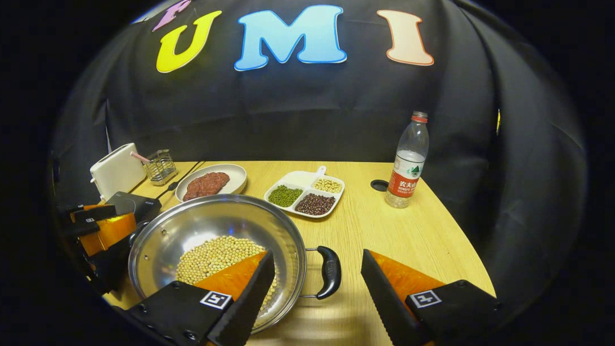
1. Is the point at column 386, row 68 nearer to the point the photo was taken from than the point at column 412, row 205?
No
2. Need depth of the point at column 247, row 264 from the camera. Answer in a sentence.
It's 0.110 m away.
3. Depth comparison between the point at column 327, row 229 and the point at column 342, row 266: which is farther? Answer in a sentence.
The point at column 327, row 229 sits farther back.
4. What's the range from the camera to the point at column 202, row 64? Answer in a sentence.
The camera is 0.456 m from the point at column 202, row 64.
